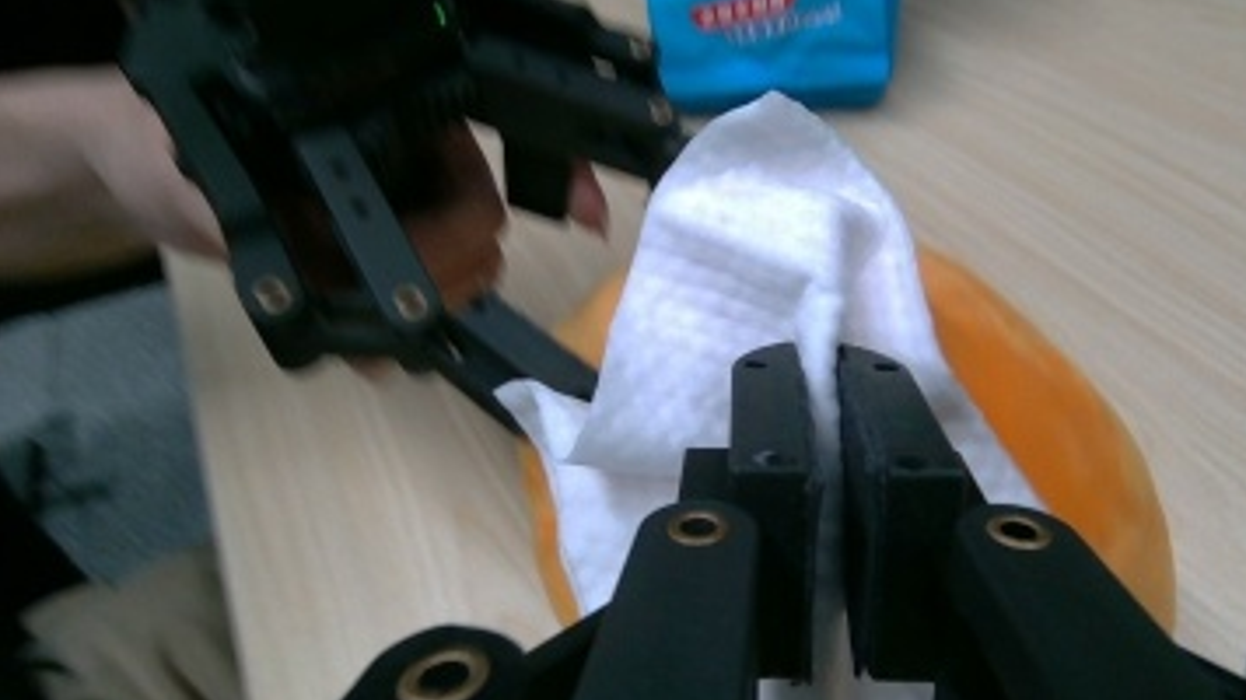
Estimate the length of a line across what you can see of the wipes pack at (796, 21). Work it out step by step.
True size ≈ 10.7 cm
Edge pixels: (652, 21), (894, 21)
Apparent size = 894 - 652 = 242 px
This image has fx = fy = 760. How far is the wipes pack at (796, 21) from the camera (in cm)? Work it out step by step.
Distance = focal length · true size / apparent size = 760 · 10.7 / 242 = 33.6 cm
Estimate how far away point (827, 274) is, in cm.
12.2
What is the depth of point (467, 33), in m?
0.180
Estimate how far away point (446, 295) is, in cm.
20.3
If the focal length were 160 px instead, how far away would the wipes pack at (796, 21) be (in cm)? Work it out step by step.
Distance = focal length · true size / apparent size = 160 · 10.7 / 242 = 7.1 cm
